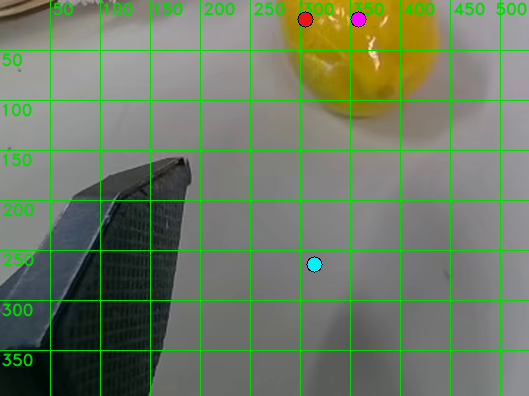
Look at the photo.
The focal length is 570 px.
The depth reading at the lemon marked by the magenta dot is 17 cm.
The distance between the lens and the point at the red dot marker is 17 cm.
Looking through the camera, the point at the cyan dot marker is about 15 cm away.
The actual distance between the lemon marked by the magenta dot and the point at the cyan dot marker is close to 7 cm.
